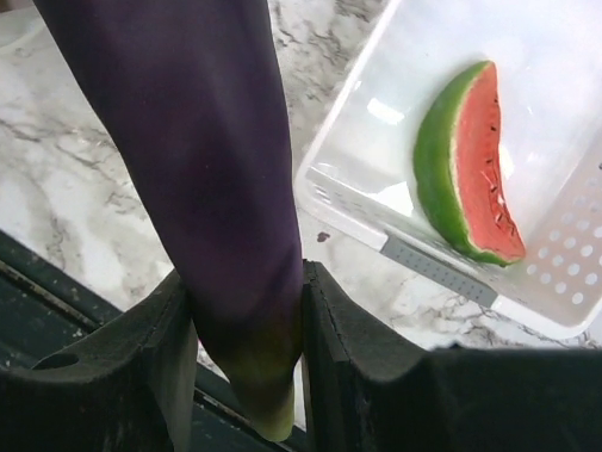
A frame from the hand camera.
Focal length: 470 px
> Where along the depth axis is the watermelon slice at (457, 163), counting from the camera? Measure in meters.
0.300 m.
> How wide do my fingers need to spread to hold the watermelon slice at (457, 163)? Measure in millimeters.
59 mm.
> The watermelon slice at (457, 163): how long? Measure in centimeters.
12.4 cm.
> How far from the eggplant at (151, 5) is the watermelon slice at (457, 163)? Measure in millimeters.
256 mm.
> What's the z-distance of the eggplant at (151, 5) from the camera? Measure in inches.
3.4 in.
